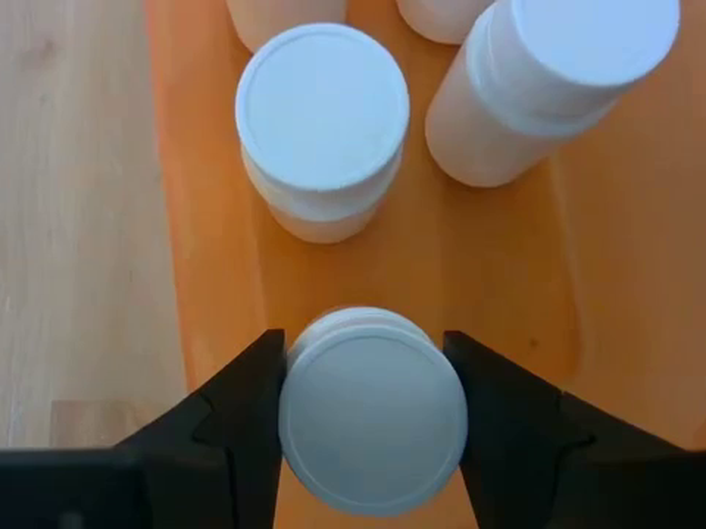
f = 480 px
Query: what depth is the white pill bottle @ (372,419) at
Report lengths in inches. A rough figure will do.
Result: 3in
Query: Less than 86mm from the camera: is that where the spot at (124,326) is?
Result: No
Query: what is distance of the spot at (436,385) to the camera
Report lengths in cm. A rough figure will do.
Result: 9cm
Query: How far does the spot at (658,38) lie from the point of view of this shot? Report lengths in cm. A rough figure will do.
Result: 10cm
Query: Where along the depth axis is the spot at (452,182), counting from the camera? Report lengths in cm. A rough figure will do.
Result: 18cm
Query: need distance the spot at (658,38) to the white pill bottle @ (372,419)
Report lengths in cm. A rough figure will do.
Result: 10cm
